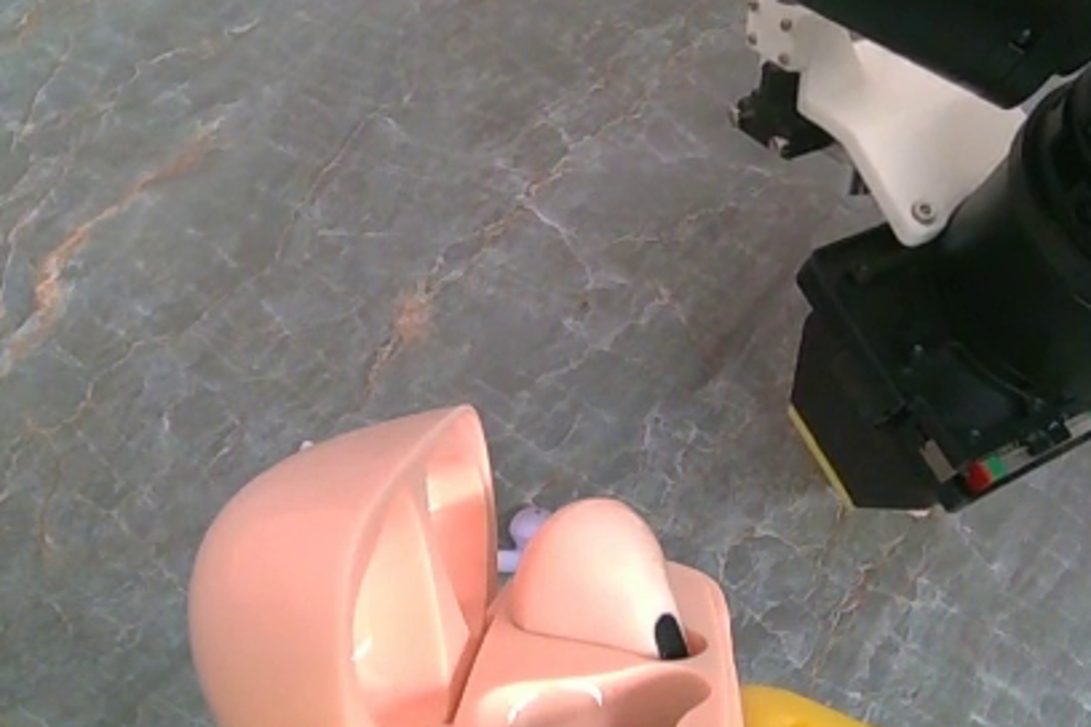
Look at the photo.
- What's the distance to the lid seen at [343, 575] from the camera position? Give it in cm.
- 6.3 centimeters
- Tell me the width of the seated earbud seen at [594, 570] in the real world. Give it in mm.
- 12 millimeters
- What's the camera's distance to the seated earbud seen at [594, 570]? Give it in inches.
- 3.2 inches
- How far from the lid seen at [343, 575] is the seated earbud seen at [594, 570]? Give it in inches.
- 0.9 inches
